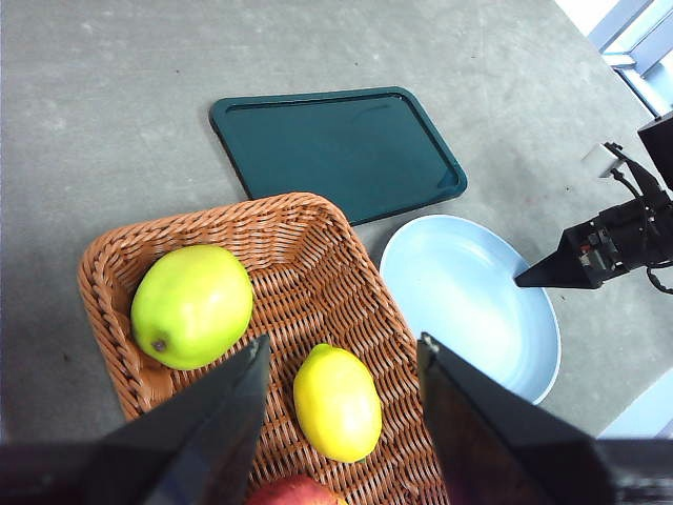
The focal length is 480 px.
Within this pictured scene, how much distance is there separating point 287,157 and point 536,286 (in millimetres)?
291

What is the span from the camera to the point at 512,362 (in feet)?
1.54

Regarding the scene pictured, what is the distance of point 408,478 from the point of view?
0.35 meters

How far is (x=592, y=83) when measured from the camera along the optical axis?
33.60 inches

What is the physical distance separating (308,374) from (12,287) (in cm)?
21.1

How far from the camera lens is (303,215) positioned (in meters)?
0.39

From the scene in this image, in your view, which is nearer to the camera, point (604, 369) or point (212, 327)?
point (212, 327)

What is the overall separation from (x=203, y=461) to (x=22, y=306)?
12.11 inches

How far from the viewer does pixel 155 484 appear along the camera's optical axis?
0.07m

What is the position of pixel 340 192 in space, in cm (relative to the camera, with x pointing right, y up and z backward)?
(-0.4, 6.3, -48.6)

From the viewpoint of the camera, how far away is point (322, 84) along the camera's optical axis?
560mm

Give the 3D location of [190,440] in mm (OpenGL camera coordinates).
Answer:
(-26, -31, -80)

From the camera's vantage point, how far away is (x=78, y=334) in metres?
0.33

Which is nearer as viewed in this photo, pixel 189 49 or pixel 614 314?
pixel 189 49

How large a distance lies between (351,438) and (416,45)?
1.870 feet

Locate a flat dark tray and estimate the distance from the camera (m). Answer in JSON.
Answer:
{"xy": [337, 146], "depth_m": 0.516}

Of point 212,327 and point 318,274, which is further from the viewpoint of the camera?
point 318,274

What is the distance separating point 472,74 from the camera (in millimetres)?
708
